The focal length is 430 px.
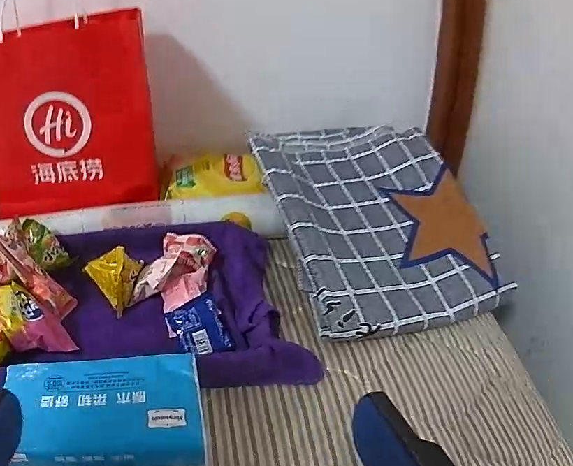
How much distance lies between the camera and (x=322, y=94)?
64.0 centimetres

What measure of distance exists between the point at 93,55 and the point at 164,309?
287 millimetres

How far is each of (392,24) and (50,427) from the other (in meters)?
0.667

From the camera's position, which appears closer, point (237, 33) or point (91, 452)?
point (91, 452)

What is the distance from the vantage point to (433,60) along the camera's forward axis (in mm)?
648

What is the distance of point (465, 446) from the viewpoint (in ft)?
1.073

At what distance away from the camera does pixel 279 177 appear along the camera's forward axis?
1.646 feet

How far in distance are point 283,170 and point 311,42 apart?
0.223 m

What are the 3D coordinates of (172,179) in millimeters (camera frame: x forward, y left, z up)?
(560, 151, 72)

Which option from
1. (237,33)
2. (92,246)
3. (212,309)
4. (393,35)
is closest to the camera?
(212,309)

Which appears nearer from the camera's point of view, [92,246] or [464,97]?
[92,246]

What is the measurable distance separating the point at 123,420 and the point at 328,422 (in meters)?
0.172

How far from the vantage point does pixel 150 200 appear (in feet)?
1.746

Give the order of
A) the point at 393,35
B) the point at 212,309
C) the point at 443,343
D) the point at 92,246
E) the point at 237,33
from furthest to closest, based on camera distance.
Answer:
the point at 393,35 > the point at 237,33 > the point at 92,246 > the point at 443,343 > the point at 212,309

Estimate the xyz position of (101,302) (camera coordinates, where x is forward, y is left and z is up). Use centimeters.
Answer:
(41.7, 19.2, -7.2)

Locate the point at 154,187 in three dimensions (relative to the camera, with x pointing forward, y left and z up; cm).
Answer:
(52.9, 16.5, 6.0)

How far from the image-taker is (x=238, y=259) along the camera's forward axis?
45.5 cm

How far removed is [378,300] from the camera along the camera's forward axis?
424 millimetres

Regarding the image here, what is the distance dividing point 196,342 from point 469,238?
349 mm

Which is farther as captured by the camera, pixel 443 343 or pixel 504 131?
pixel 504 131

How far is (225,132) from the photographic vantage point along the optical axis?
63.4cm

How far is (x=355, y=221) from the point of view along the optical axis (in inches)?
20.27

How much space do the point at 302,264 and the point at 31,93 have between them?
36.0 centimetres
